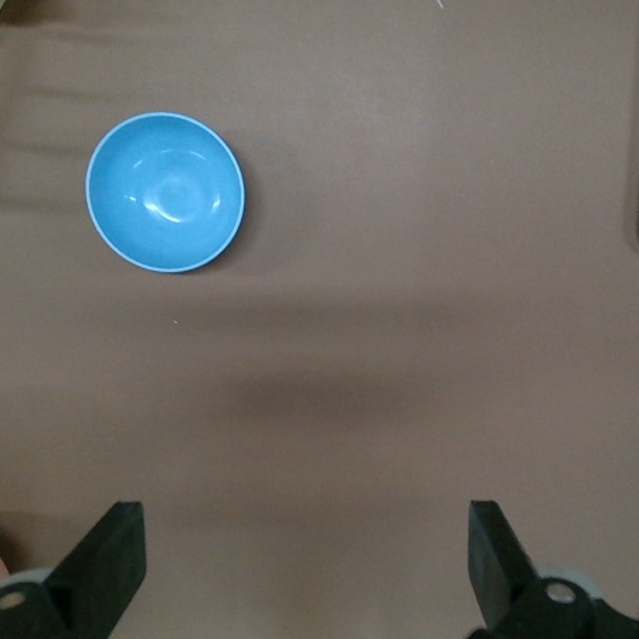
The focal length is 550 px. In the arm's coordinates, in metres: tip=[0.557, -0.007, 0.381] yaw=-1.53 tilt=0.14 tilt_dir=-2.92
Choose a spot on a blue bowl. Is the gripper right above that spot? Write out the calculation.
Blue bowl: at (163, 177)
Going straight down, the gripper lands at: (322, 281)
Error right in the image ≈ -0.143 m
Error up in the image ≈ 0.102 m
Image right, in the arm's axes = (cos(yaw), sin(yaw)) = (cos(-1.53), sin(-1.53)) = (0.041, -0.999)
Image up, in the arm's axes = (-sin(yaw), cos(yaw)) = (0.999, 0.041)
Move = error right × image right + error up × image up = -0.143 × (0.041, -0.999) + 0.102 × (0.999, 0.041) = (0.096, 0.147) m
New position = tip + move = (0.557, -0.007) + (0.096, 0.147) = (0.653, 0.140) m
Distance to move = √(0.096² + 0.147²) = 0.176 m
Lined up (within 0.02 m)? 0.176 ≥ 0.02, so no
